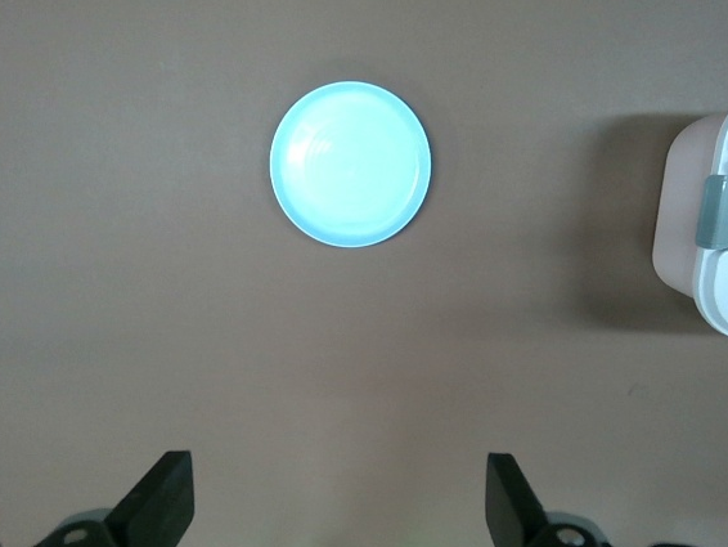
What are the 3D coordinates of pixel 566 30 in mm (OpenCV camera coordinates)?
(225, -270, 557)

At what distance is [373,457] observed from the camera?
0.661 metres

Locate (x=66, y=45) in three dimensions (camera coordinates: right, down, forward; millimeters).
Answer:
(-345, -263, 587)

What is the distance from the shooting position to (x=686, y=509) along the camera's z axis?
0.652 m

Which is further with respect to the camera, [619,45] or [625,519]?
[625,519]

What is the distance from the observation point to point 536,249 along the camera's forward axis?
0.601m

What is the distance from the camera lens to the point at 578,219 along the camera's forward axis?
1.942 ft

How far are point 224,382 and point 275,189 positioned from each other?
26.3cm

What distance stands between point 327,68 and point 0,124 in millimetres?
400

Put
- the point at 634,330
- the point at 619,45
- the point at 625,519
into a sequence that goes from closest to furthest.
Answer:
the point at 619,45 → the point at 634,330 → the point at 625,519

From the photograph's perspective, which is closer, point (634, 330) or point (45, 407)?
point (634, 330)

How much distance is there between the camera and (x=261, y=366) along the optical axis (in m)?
0.646

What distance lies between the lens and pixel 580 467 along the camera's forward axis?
649 mm

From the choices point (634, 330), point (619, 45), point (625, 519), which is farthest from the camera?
point (625, 519)

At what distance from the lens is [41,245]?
24.87 inches

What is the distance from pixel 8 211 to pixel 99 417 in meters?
0.289

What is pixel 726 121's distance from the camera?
0.435 meters

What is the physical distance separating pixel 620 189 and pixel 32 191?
71.2 centimetres

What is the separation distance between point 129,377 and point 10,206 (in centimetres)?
25.8

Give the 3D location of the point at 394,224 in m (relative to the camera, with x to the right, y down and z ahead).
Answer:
(0.036, -0.058, 0.595)

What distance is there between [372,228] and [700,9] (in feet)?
1.409

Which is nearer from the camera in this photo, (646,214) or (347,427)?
(646,214)

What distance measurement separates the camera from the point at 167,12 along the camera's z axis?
57.5cm
